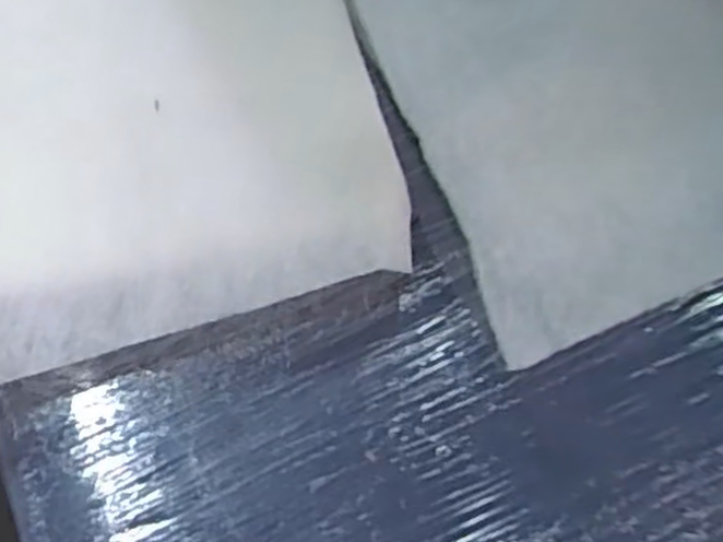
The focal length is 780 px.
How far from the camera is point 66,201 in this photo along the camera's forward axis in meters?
0.610

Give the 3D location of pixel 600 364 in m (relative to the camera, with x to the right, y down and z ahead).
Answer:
(0.191, 0.071, 0.744)

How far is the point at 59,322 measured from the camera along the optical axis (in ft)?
1.900

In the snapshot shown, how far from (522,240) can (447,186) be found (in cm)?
7.8

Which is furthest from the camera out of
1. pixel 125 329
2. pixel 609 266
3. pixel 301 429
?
pixel 609 266

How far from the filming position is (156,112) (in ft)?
2.166

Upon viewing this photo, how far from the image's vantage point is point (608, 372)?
0.745 meters

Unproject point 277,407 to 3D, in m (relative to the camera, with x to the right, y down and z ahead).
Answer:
(-0.074, 0.109, 0.678)

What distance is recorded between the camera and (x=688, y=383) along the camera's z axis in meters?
0.757

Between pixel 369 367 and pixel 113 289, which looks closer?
pixel 113 289

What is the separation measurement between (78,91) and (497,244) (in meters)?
0.392

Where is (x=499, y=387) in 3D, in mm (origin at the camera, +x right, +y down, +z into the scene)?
(107, 91, 727)

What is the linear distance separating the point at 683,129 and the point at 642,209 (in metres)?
0.100

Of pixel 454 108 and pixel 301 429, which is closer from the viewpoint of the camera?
pixel 301 429

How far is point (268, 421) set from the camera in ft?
2.208

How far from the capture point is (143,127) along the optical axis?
2.132 feet

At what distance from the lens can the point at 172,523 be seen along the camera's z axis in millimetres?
635

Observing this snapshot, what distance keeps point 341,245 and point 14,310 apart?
0.264m

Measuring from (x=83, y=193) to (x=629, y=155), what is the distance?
514 millimetres

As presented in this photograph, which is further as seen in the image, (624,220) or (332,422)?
(624,220)

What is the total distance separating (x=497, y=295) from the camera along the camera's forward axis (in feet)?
2.392

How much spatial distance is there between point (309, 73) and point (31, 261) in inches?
12.16

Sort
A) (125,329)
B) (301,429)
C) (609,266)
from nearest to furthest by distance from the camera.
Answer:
(125,329) < (301,429) < (609,266)
